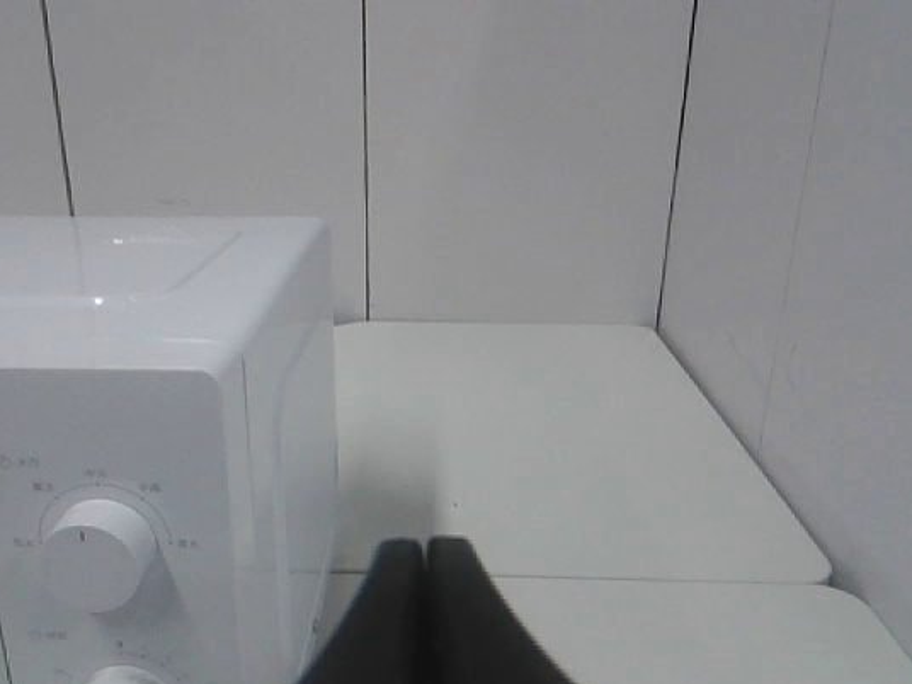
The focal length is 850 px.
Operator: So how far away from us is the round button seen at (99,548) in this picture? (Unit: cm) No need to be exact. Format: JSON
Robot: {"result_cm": 29}
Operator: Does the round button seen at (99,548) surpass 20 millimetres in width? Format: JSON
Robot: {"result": true}
